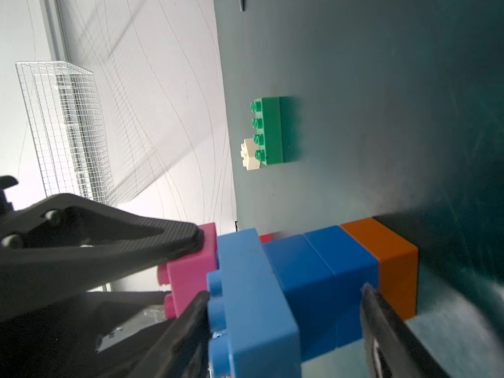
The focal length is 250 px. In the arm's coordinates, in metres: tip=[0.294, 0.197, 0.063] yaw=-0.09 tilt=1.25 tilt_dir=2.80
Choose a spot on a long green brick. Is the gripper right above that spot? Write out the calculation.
Long green brick: at (272, 130)
Going straight down, the gripper lands at: (402, 275)
Offset right in the image ≈ -0.166 m
Offset up in the image ≈ 0.043 m
Image right, in the arm's axes = (cos(yaw), sin(yaw)) = (cos(-0.09), sin(-0.09)) = (0.996, -0.090)
Image up, in the arm's axes = (-sin(yaw), cos(yaw)) = (0.090, 0.996)
Move = offset right × image right + offset up × image up = -0.166 × (0.996, -0.090) + 0.043 × (0.090, 0.996) = (-0.161, 0.058) m
New position = tip + move = (0.294, 0.197) + (-0.161, 0.058) = (0.133, 0.255) m
Length of the move = √((-0.161)² + 0.058²) = 0.171 m
Lined up (within 0.02 m)? 0.171 ≥ 0.02, so no
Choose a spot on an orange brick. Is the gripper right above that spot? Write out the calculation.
Orange brick: at (388, 253)
Going straight down, the gripper lands at: (402, 275)
Offset right in the image ≈ 0.006 m, ignoring height (the point only appears left of the landing spot because of the viewpoint)
Offset up in the image ≈ 0.016 m
Image right, in the arm's axes = (cos(yaw), sin(yaw)) = (cos(-0.09), sin(-0.09)) = (0.996, -0.090)
Image up, in the arm's axes = (-sin(yaw), cos(yaw)) = (0.090, 0.996)
Move = offset right × image right + offset up × image up = 0.006 × (0.996, -0.090) + 0.016 × (0.090, 0.996) = (0.007, 0.015) m
New position = tip + move = (0.294, 0.197) + (0.007, 0.015) = (0.301, 0.212) m
Length of the move = √(0.007² + 0.015²) = 0.017 m
Lined up (within 0.02 m)? 0.017 < 0.02, so yes
